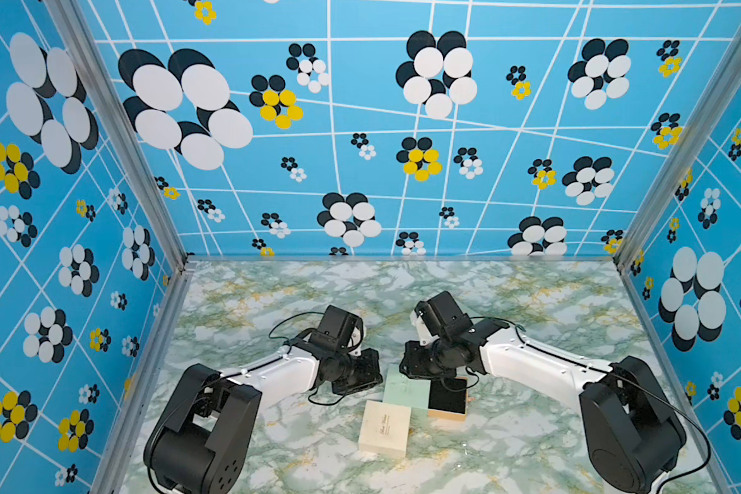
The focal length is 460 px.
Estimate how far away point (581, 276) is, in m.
1.19
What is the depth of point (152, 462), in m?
0.50
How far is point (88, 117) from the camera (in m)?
0.89
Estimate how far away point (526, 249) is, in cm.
124.4
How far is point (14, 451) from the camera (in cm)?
72.3
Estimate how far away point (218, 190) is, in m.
1.10
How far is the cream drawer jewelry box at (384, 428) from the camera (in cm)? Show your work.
Edges: (381, 455), (386, 402)
Real span ~ 10.1 cm
Apparent span = sqrt((386 - 381)**2 + (455 - 402)**2) = 53 px
Depth = focal length * real span / apparent span = 460 * 10.1 / 53 = 87.7 cm
